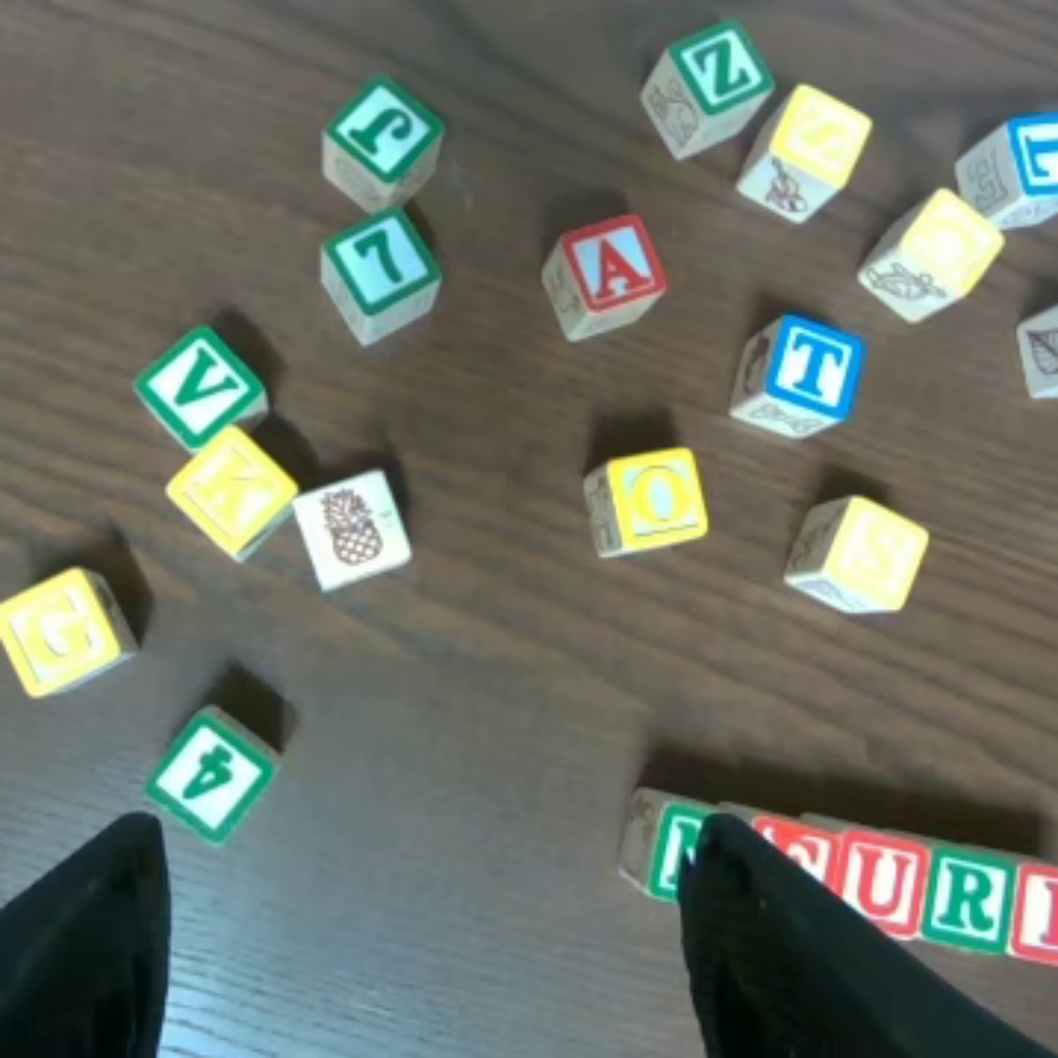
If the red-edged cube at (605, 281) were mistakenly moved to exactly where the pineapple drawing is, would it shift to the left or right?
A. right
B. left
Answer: B
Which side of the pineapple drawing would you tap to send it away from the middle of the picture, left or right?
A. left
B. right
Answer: B
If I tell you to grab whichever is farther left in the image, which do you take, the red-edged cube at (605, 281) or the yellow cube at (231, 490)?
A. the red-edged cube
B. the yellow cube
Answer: B
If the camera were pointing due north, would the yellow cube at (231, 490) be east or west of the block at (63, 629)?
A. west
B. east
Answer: B
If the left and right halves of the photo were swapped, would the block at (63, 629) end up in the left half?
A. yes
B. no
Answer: B
